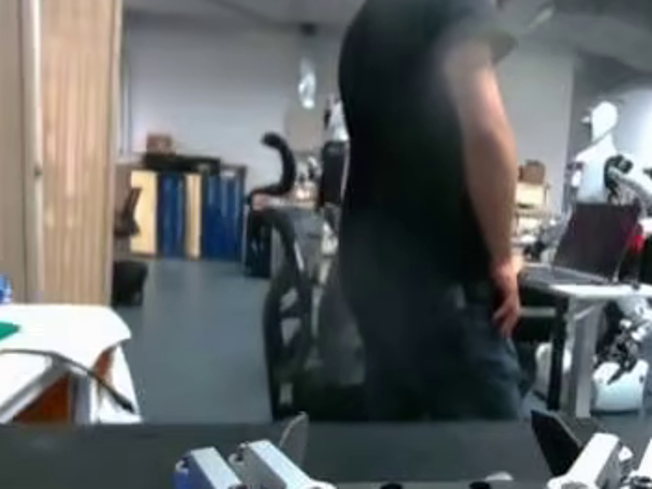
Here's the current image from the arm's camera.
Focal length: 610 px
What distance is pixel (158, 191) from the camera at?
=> 638.1 cm.
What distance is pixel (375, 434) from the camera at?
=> 60.9 cm.
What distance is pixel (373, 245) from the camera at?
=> 125.1 cm.
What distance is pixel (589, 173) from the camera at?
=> 283.3 cm.
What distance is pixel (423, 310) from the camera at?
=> 119.5 cm.
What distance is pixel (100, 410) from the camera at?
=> 119.9 cm.
